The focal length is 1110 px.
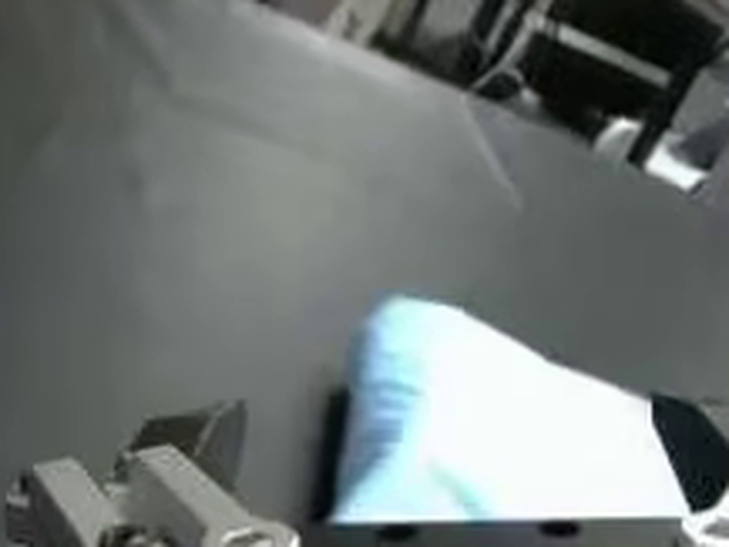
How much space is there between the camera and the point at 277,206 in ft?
1.29

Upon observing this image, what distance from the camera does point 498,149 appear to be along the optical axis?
55.4cm

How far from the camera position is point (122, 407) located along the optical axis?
0.888 ft

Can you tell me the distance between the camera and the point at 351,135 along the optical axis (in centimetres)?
47.9

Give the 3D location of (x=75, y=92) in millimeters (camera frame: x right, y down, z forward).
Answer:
(-104, -66, 397)

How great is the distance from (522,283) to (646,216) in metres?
0.16

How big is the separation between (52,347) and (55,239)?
4.8 centimetres

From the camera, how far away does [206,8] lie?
53.5 centimetres

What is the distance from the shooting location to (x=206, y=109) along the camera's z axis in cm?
43.6

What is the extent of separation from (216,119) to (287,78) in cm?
8.2

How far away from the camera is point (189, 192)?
1.224 feet

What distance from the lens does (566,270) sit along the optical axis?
0.46 metres

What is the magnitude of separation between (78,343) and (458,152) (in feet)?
0.91

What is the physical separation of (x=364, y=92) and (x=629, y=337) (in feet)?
0.60

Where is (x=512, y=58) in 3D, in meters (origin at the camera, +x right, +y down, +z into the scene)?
(0.562, -0.815, 4.107)

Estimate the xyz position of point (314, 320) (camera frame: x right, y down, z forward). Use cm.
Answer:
(-1.5, 1.4, 34.3)

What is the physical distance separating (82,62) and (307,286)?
14.0cm

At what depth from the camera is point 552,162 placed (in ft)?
1.88
